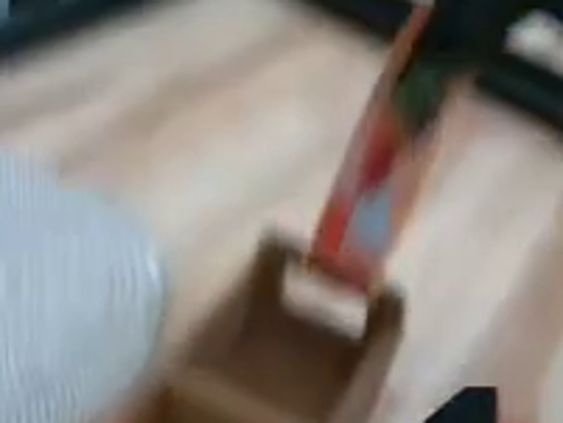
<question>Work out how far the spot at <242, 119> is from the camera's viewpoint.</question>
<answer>Approximately 586 mm.</answer>
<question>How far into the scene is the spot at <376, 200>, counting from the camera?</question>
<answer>The camera is 261 mm from the spot at <376, 200>.</answer>
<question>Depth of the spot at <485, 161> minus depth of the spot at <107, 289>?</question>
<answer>The spot at <485, 161> is farther by 170 mm.</answer>
